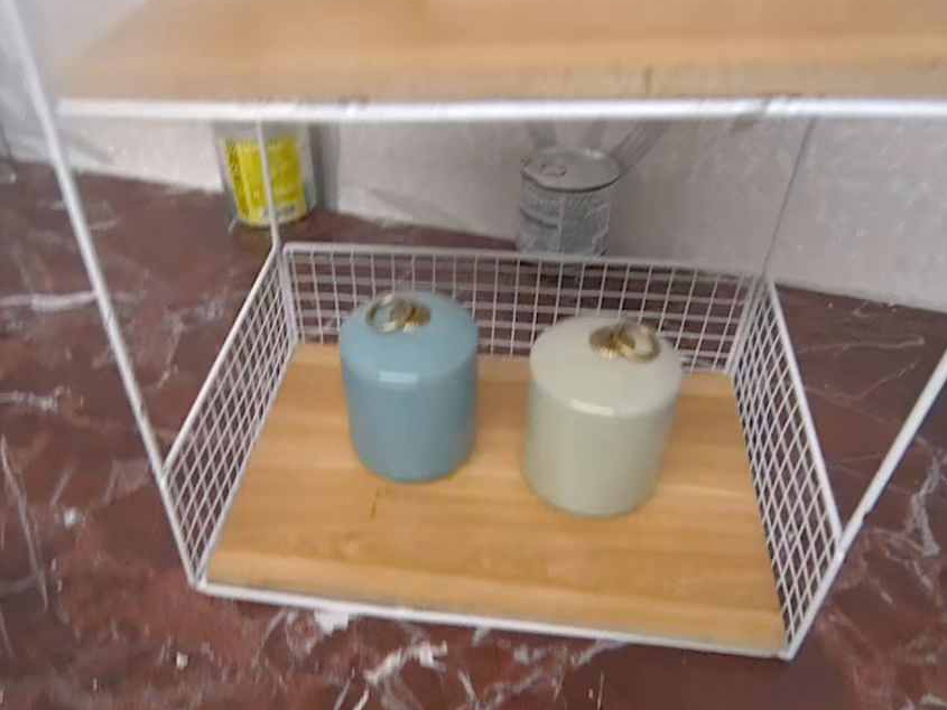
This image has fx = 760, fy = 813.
What is the true length of the off-white lid, not its size in pixels?
1: 3.4 cm
2: 7.2 cm
2
What's the minimum gripper opening that fits around the off-white lid?
1: 3.5 cm
2: 5.0 cm
2
need width of the silver can @ (568, 178)
1: 6.8 cm
2: 4.4 cm
1
What distance separates the off-white lid from the camera?
1: 115.3 cm
2: 36.2 cm
3: 64.6 cm
2
